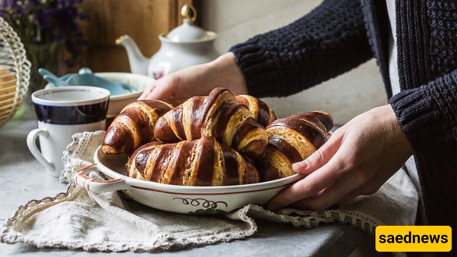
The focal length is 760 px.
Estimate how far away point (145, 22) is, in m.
1.589
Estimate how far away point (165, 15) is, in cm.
156.1
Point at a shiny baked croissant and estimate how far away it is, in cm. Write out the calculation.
Location: (191, 163)
Opposite edges: (128, 160), (255, 167)
Size in pixels = √((255 - 128)² + (167 - 160)²) = 127 px
True size ≈ 13.8 cm
Depth = focal length × true size / size in pixels = 760 × 13.8 / 127 = 82.6 cm
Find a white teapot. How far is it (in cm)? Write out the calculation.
Location: (174, 48)
Opposite edges: (129, 63), (216, 34)
Size in pixels = √((216 - 129)² + (63 - 34)²) = 92 px
True size ≈ 16.1 cm
Depth = focal length × true size / size in pixels = 760 × 16.1 / 92 = 133.0 cm
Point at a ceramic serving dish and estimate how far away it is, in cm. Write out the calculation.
Location: (176, 193)
Opposite edges: (74, 179), (299, 179)
Size in pixels = 299 - 74 = 225 px
True size ≈ 24.8 cm
Depth = focal length × true size / size in pixels = 760 × 24.8 / 225 = 83.8 cm
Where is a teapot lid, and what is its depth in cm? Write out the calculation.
Location: (189, 28)
Opposite edges: (160, 36), (215, 34)
Size in pixels = √((215 - 160)² + (36 - 34)²) = 55 px
True size ≈ 9.7 cm
Depth = focal length × true size / size in pixels = 760 × 9.7 / 55 = 134.0 cm
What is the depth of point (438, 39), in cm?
95.4
